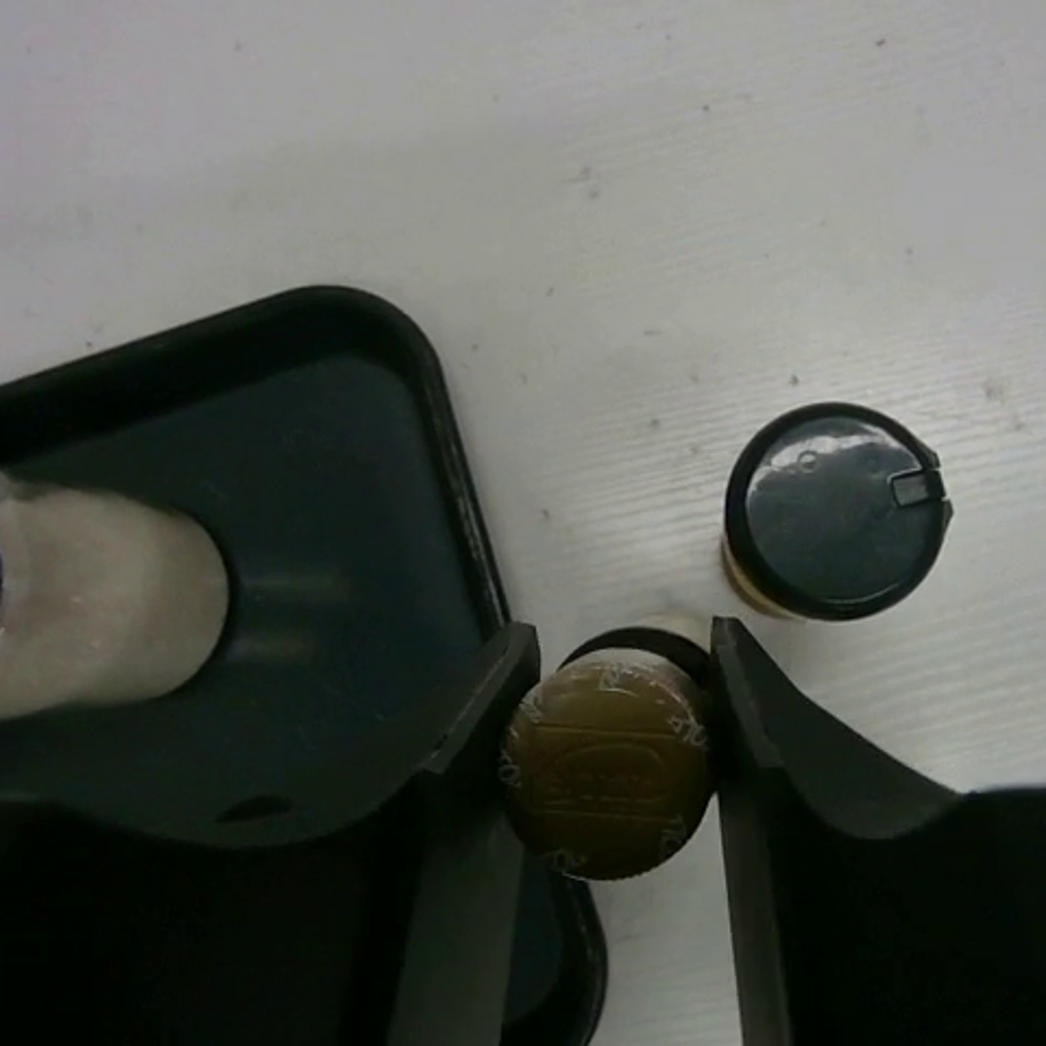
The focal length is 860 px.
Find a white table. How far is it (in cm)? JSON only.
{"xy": [999, 197], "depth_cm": 26.9}
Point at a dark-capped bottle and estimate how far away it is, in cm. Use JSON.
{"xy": [835, 508], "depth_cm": 15.6}
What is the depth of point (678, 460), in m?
0.265
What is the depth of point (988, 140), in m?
0.271
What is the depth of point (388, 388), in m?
0.272
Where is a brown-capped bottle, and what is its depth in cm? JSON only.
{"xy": [604, 768], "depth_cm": 10.6}
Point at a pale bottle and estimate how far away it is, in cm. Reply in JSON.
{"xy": [83, 600], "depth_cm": 20.5}
